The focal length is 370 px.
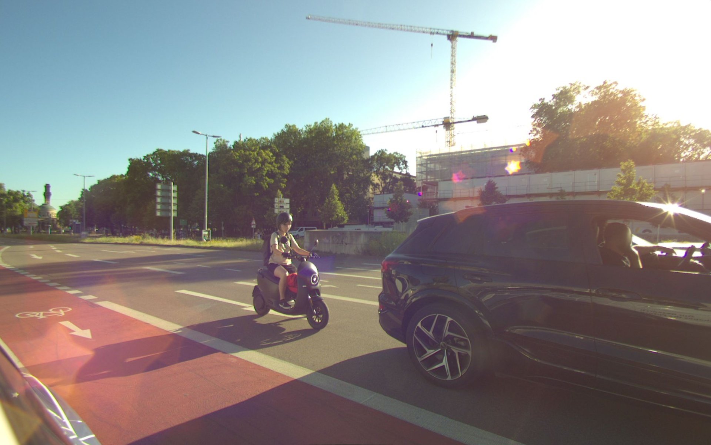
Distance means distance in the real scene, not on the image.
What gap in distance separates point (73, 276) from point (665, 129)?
61144mm

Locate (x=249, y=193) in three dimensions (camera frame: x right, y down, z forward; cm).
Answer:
(-1669, -454, 6125)

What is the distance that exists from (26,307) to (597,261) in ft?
29.8

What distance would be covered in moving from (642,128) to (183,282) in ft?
182

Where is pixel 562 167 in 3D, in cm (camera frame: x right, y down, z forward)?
(3059, -756, 5318)

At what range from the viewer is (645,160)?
45.5m

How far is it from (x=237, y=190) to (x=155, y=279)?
56059 mm

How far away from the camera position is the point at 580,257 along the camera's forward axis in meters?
2.79

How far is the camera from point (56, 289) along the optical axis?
9.27 m

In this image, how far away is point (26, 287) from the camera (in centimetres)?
957

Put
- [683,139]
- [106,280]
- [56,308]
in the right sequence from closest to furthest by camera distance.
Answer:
[56,308], [106,280], [683,139]

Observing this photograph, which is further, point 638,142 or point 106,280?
point 638,142

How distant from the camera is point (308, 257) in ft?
18.2

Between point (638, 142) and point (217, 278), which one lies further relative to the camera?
point (638, 142)

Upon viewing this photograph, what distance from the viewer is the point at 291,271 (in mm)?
5855

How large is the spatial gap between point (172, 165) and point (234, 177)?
71.1ft

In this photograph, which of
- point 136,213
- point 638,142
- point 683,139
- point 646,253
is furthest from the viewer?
point 136,213

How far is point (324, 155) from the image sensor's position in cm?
7865

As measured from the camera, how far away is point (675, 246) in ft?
12.2

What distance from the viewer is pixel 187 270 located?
12879 mm

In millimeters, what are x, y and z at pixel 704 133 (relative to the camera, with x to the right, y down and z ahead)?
(49540, -11922, 51692)

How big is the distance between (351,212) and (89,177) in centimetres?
4523

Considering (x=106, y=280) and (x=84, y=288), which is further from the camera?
(x=106, y=280)
